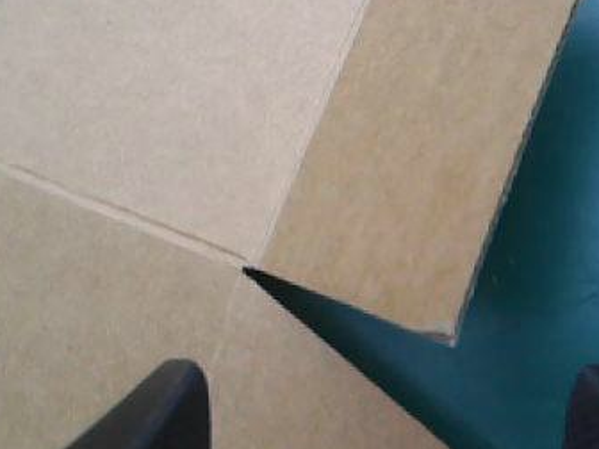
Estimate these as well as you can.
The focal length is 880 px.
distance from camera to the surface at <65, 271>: 27.2 centimeters.
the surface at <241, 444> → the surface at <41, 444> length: 6.5 centimeters.
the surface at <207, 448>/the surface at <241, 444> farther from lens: The surface at <241, 444>.
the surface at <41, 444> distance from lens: 27.0 centimeters.
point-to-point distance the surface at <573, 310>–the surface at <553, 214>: 2.4 centimeters.
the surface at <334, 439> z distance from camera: 23.2 centimeters.
